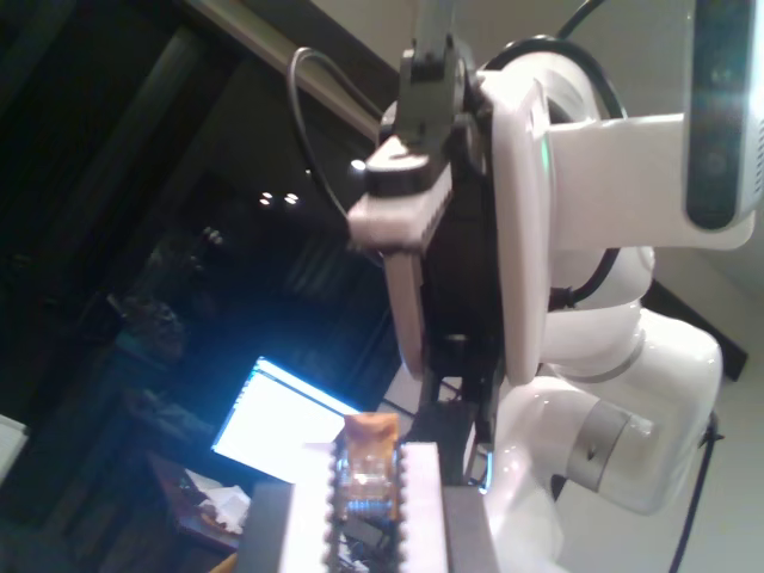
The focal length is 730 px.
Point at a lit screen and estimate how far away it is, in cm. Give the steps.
Pixel: (282, 424)
Endpoints: (260, 470), (308, 384)
Size in pixels = sqrt((308 - 260)^2 + (470 - 384)^2) = 98 px
Physical size ≈ 29.1 cm
Distance = focal length * physical size / size in pixels = 730 * 29.1 / 98 = 216.8 cm
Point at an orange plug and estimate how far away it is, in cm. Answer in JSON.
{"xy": [364, 468], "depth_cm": 12.7}
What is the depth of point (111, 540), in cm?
225.0
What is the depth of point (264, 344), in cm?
314.8
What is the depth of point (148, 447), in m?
2.76
